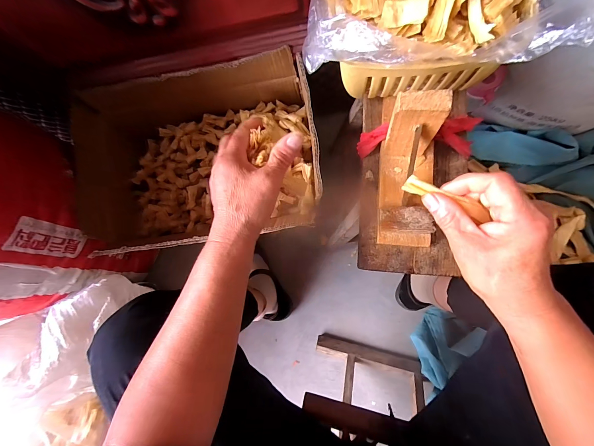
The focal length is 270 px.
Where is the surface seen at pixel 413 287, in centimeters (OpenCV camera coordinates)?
(25.1, 13.8, 58.2)

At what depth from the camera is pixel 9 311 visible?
1.557ft

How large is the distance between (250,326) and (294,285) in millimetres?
153

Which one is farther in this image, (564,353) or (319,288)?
(319,288)

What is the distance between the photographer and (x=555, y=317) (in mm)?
204

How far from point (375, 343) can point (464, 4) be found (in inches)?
25.87

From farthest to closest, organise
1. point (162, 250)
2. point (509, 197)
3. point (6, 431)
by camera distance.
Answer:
point (6, 431)
point (162, 250)
point (509, 197)

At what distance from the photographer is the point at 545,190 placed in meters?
0.59

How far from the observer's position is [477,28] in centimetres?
23.6

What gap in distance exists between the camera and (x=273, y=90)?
1.835 ft

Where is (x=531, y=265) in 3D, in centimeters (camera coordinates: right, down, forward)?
(17.4, 3.2, 20.1)

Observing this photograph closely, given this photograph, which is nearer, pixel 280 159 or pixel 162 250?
pixel 280 159

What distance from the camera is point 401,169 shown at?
12.63 inches

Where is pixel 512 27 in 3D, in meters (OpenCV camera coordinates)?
(0.193, -0.176, 0.243)

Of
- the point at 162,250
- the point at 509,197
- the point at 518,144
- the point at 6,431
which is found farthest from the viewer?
the point at 6,431

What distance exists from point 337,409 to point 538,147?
2.160 feet

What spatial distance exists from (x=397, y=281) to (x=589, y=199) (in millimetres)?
442

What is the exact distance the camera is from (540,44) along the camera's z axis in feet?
0.71

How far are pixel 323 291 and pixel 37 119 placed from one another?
741mm

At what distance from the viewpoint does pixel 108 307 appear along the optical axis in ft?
1.36

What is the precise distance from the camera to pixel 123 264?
0.65 m

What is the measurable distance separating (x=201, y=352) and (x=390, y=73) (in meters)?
0.33

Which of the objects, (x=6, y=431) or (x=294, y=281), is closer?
(x=294, y=281)
